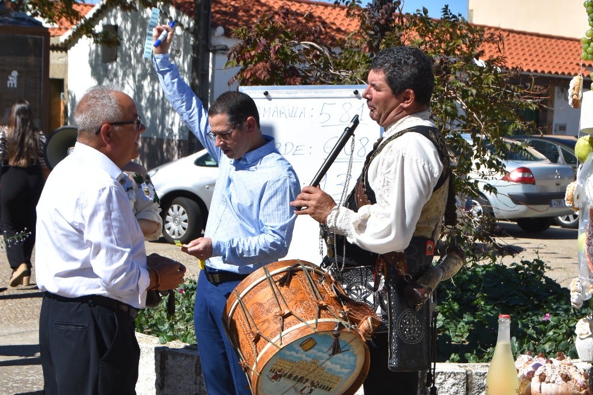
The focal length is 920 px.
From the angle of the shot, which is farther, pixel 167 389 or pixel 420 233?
pixel 167 389

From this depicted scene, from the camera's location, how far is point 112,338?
11.4 feet

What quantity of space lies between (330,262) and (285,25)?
3.21 meters

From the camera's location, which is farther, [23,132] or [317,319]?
[23,132]

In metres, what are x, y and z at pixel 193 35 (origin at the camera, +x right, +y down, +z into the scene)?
(-2.25, -3.53, 20.06)

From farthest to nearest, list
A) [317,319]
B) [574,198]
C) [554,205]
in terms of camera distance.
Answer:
[554,205] > [574,198] > [317,319]

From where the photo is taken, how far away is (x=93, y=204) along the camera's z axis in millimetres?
3380

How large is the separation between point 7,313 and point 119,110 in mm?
5495

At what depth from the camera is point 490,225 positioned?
6.73 m

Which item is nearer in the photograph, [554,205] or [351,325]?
[351,325]

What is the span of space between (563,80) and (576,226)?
10637 millimetres

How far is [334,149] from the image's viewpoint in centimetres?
378

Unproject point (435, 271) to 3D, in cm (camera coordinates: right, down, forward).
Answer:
(55, 29, 363)

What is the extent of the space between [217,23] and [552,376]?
722 inches

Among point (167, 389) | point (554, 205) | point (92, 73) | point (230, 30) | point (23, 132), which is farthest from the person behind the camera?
point (92, 73)

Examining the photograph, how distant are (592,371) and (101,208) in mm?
2570

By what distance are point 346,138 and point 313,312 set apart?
809 mm

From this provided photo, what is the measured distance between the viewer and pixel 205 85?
17699 millimetres

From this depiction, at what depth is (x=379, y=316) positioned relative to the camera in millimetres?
3593

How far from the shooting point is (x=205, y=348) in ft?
14.4

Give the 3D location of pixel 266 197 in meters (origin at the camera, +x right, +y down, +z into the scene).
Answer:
(-0.14, 0.00, 4.24)

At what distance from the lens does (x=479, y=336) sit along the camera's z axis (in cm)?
559

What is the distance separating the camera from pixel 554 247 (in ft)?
43.7
